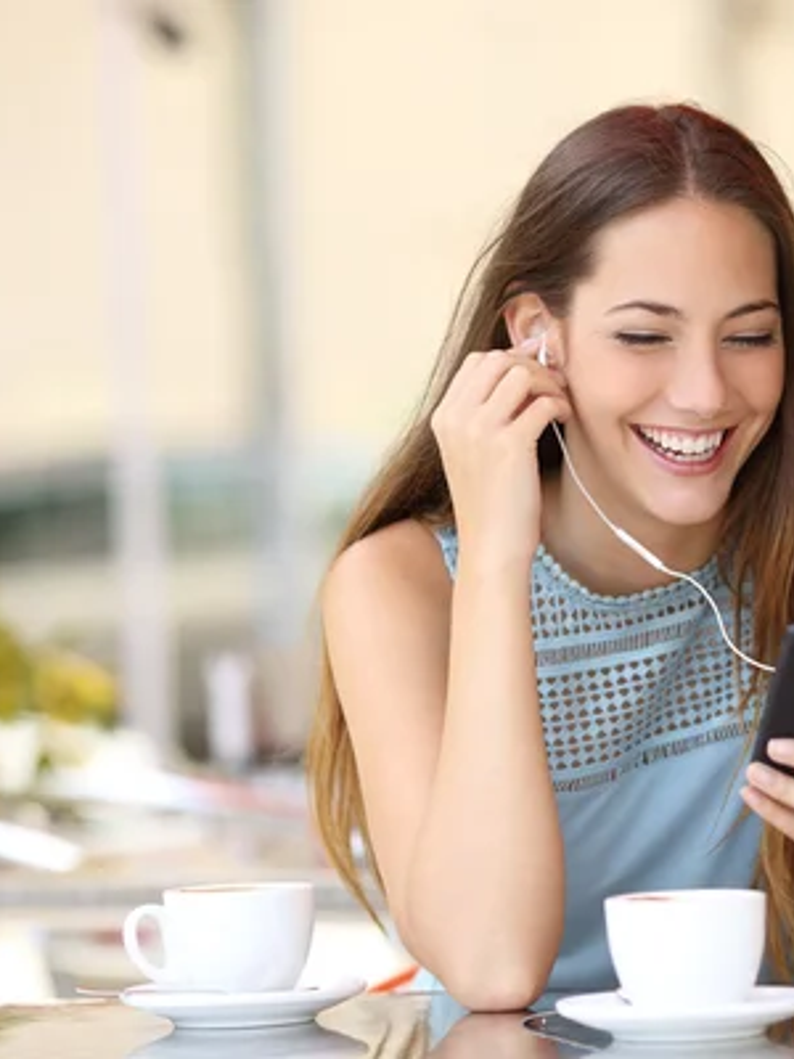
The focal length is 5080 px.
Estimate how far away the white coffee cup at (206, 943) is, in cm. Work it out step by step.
Edges: (122, 936), (312, 936)
Real span ≈ 11.1 cm
Span in the image = 312 - 122 = 190 px
Distance = focal length · real span / span in the image = 5080 · 11.1 / 190 = 296.8 cm
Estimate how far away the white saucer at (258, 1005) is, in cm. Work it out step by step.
Edges: (122, 1002), (362, 991)
Real span ≈ 13.9 cm
Span in the image = √((362 - 122)² + (1002 - 991)²) = 240 px
Distance = focal length · real span / span in the image = 5080 · 13.9 / 240 = 294.2 cm
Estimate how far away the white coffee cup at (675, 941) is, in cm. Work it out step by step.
Edges: (608, 947), (764, 947)
Real span ≈ 8.8 cm
Span in the image = 764 - 608 = 156 px
Distance = focal length · real span / span in the image = 5080 · 8.8 / 156 = 286.6 cm
